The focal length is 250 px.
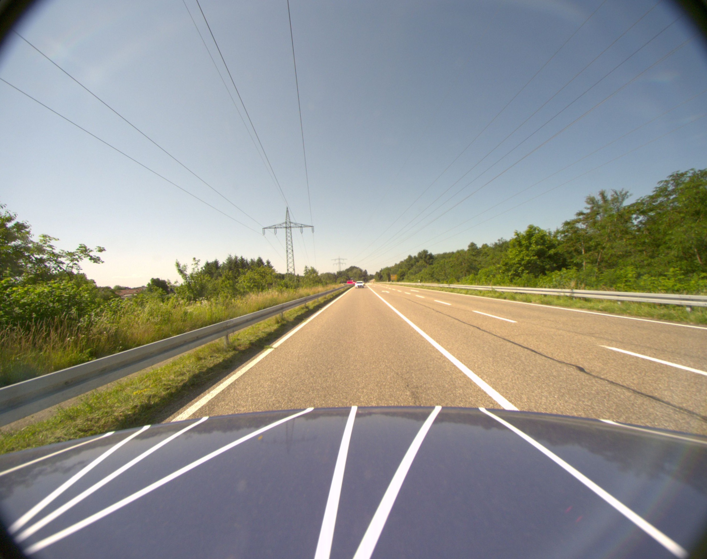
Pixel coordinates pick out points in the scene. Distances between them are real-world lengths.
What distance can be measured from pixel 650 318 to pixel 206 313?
52.9 feet

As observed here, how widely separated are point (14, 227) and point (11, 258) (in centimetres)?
434

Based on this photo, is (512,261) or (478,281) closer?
(512,261)

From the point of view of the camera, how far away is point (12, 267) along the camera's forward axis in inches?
362

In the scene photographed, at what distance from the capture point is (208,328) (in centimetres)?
1038

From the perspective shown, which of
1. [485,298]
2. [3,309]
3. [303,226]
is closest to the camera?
[3,309]

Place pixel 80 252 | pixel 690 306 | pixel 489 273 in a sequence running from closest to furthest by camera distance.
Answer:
pixel 690 306
pixel 80 252
pixel 489 273

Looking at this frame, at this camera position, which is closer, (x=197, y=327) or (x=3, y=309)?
(x=3, y=309)

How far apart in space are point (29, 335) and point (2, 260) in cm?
594

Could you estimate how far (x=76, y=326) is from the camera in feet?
23.3

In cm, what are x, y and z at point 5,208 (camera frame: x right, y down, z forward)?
(-1454, -308, 1035)

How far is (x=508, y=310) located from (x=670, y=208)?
49.1 ft

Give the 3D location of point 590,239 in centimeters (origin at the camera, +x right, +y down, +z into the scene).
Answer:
(1998, -364, 2105)

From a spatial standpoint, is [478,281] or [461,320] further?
[478,281]

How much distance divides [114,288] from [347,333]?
103 meters

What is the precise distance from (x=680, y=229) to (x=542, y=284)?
6.73m

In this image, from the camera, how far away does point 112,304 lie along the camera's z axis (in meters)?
9.24

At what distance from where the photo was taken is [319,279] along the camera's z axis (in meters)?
55.1

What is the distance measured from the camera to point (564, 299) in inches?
466

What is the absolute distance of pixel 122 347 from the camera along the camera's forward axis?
6833mm

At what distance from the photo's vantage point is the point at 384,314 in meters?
11.9

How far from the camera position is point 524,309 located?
11.7 meters

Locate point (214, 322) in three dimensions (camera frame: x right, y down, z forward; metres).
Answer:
(-6.21, 1.77, 10.99)
